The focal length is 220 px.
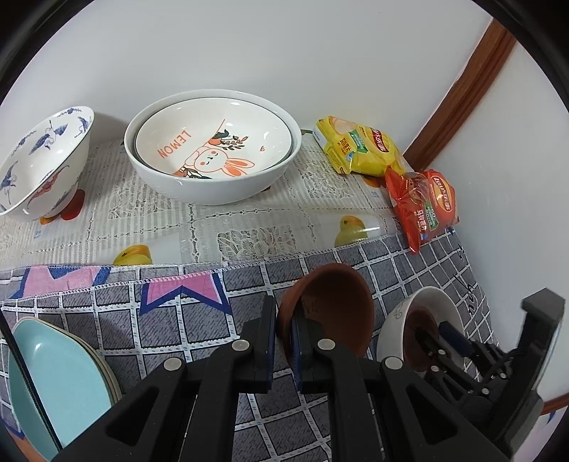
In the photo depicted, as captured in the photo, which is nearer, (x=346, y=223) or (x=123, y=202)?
(x=123, y=202)

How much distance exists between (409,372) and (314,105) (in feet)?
1.31

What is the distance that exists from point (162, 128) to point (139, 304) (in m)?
0.21

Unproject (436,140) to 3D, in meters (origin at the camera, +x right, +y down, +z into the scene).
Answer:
(0.416, -0.286, 0.425)

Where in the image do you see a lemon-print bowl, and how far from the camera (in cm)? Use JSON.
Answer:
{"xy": [213, 142], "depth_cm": 26.1}

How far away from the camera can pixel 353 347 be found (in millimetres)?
128

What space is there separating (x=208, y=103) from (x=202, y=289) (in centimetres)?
24.7

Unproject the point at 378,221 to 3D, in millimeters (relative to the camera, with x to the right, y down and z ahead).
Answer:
(138, -36, 285)

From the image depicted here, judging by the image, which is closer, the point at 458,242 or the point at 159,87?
the point at 159,87

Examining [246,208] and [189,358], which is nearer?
[189,358]

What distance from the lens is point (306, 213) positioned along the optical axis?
250 millimetres

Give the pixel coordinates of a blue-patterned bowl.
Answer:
(39, 160)

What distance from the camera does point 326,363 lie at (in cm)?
7.2

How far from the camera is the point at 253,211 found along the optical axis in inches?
9.18

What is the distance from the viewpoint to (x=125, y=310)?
0.484 feet

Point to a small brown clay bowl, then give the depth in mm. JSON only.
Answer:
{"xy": [334, 309], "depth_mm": 141}

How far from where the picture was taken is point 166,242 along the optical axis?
0.618 feet

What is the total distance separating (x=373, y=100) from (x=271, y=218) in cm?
34.4

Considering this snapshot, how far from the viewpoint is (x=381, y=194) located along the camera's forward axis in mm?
330

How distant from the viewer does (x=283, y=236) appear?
0.23 meters

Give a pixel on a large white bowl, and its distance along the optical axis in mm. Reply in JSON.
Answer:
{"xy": [213, 188], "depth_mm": 170}
